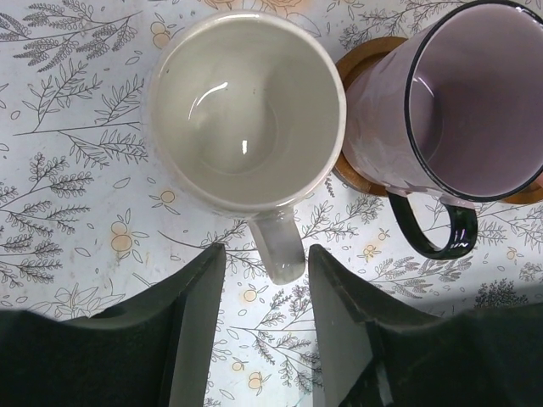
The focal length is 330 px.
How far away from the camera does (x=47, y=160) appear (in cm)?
19.8

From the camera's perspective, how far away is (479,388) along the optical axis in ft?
0.110

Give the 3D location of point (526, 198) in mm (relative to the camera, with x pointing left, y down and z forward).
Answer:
(-200, -7, 257)

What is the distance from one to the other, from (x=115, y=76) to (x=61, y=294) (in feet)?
0.465

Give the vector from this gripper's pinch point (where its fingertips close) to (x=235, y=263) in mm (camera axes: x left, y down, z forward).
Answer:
(23, 20, 80)

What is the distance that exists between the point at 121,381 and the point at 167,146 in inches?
3.56

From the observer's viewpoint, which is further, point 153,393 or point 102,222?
point 102,222

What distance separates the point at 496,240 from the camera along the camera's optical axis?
0.891ft

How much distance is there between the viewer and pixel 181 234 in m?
0.220

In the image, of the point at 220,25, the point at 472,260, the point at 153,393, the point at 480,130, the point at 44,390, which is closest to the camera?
the point at 44,390

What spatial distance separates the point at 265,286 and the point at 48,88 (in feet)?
0.606

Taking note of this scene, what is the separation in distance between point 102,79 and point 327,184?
0.159m

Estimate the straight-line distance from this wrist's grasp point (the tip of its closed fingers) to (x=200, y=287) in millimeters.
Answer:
51

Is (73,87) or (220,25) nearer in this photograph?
(220,25)

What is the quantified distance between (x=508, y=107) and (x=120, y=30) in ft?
0.748

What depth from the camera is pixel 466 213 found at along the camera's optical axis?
161 millimetres

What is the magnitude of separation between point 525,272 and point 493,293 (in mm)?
35

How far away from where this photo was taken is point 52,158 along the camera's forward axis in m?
0.198

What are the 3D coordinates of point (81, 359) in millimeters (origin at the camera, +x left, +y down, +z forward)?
(27, 21, 46)

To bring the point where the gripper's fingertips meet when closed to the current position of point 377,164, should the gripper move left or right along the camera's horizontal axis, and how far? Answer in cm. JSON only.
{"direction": "right", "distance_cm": 6.1}

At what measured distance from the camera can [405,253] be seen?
10.06 inches

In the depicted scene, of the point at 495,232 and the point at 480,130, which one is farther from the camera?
the point at 495,232

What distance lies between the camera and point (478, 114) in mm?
197

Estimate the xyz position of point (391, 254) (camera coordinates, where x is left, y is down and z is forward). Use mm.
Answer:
(-91, 36, 253)

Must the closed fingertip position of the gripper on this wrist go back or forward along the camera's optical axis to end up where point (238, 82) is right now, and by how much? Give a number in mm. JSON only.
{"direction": "forward", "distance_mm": 25}

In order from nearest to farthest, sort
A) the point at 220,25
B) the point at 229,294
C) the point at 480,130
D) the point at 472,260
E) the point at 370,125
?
the point at 220,25
the point at 370,125
the point at 480,130
the point at 229,294
the point at 472,260

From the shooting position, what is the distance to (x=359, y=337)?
0.065 meters
